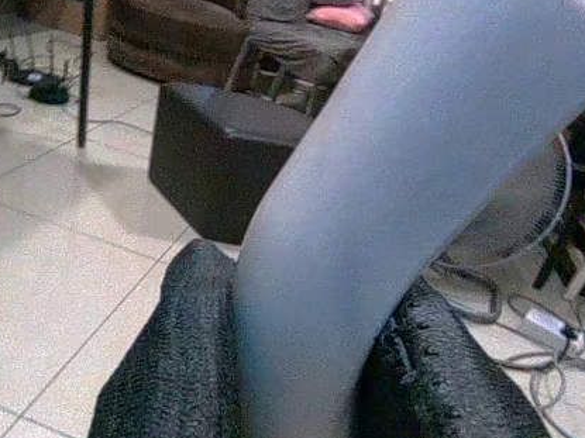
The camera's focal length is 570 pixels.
which nearer point <76, 342> vs point <536, 327>	Point <76, 342>.
larger camera distance point <437, 45> or point <560, 321>	Point <560, 321>.
depth at the dustpan handle at pixel <408, 207>	68mm.
camera range to point <461, 41>	65mm.
camera depth of point <426, 197>	68mm.
depth to point <406, 330>	71mm.
